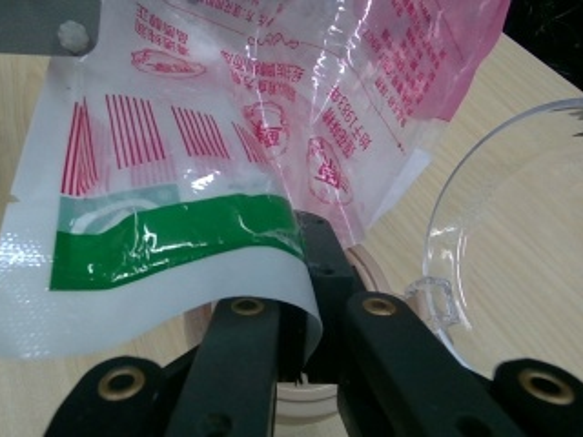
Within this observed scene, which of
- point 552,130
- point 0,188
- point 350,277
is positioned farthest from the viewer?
point 0,188

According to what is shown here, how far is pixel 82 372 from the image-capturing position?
7.81 inches

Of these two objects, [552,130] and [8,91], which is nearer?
[552,130]

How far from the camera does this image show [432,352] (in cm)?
6.3

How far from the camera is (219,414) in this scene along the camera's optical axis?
0.050 metres

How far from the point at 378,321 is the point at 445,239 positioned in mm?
87

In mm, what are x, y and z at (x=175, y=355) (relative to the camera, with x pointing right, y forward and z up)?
(-64, 213, -76)

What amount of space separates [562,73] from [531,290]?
5.969ft

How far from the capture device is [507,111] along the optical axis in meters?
0.416

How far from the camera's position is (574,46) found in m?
1.702

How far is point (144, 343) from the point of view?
0.213 m

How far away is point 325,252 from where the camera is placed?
92 mm

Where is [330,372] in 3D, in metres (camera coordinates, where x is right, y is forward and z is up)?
(0.008, 0.081, -0.031)

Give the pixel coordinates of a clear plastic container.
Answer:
(545,264)

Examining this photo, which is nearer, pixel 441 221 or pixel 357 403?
pixel 357 403

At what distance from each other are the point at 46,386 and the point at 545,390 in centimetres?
21.7

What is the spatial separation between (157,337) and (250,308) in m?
0.165

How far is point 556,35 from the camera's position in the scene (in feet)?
5.525
